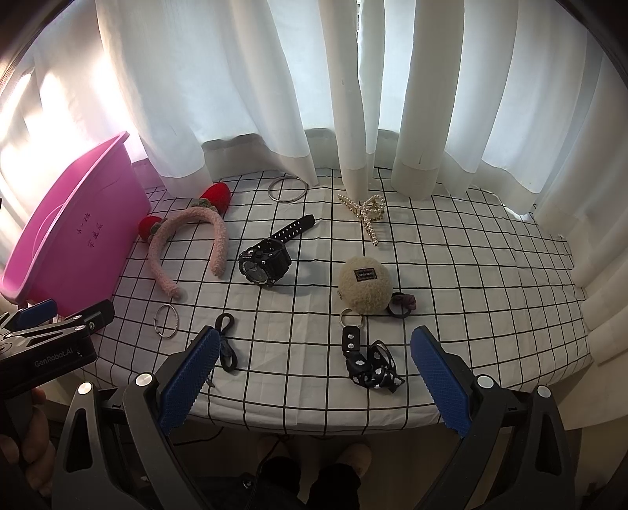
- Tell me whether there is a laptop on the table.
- No, there is no laptop on the table.
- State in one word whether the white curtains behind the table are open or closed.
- Closed
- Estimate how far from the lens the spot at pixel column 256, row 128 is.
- about 15.3 inches
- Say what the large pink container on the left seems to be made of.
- It seems to be made of plastic.
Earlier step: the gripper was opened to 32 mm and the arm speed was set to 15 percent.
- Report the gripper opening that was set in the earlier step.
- The gripper was opened to 32 mm.
